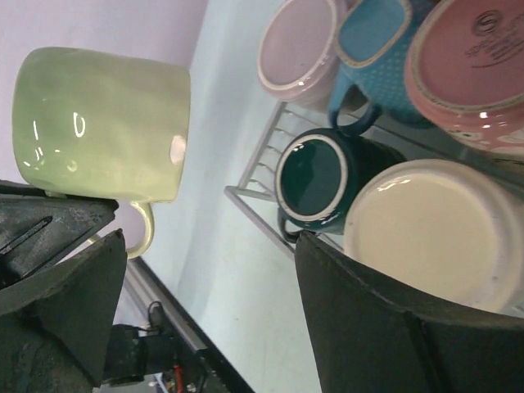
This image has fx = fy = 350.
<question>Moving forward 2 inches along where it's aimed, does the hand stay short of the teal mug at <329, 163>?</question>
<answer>Yep.</answer>
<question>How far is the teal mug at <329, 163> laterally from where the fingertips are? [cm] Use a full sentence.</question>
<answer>The left/right gap between the gripper fingers and the teal mug at <329, 163> measures 8.9 centimeters right.</answer>
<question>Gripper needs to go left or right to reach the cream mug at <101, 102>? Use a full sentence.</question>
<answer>Relative to the end effector, the cream mug at <101, 102> falls on the left.</answer>
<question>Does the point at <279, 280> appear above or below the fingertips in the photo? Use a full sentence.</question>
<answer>The point at <279, 280> appears below the fingertips in the photo.</answer>
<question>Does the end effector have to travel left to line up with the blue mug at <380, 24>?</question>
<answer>Nope.</answer>
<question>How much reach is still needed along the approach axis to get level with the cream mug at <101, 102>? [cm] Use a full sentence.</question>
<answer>The approach-axis offset between the TCP and the cream mug at <101, 102> is 7.0 centimeters.</answer>
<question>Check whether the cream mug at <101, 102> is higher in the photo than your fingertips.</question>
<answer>Yep.</answer>
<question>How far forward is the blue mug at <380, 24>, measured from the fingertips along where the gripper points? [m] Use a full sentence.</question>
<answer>The fingertips would draw even with the blue mug at <380, 24> after a forward move of 0.148 meters.</answer>
